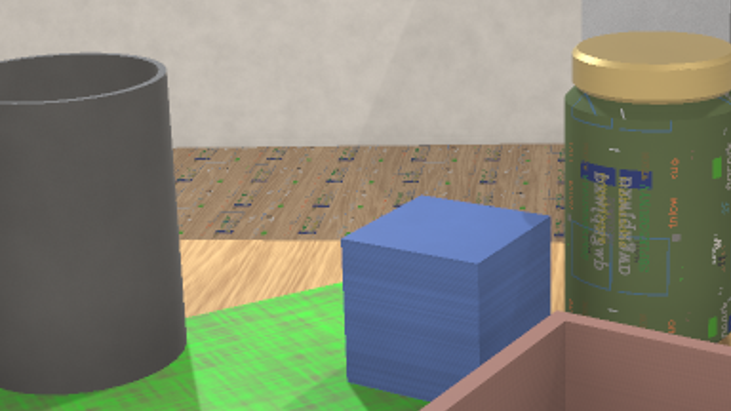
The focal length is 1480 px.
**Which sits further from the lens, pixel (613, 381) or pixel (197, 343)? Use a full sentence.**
Between pixel (197, 343) and pixel (613, 381), the one lying at greater depth is pixel (197, 343).

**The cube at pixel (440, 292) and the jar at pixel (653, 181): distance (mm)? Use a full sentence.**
Taking depth into account, the cube at pixel (440, 292) and the jar at pixel (653, 181) are 90 mm apart.

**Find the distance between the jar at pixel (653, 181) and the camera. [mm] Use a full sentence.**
The z-distance from the camera to the jar at pixel (653, 181) is 542 mm.

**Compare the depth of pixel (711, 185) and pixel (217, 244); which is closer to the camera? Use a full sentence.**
Of the two, pixel (711, 185) and pixel (217, 244), the one nearest the camera is pixel (711, 185).

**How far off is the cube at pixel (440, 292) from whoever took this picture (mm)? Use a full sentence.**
The cube at pixel (440, 292) has a depth from the camera of 527 mm.

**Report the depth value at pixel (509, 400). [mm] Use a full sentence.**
Relative to the camera, pixel (509, 400) sits at a depth of 486 mm.

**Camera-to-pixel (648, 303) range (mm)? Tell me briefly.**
The range from the camera to pixel (648, 303) is 557 mm.

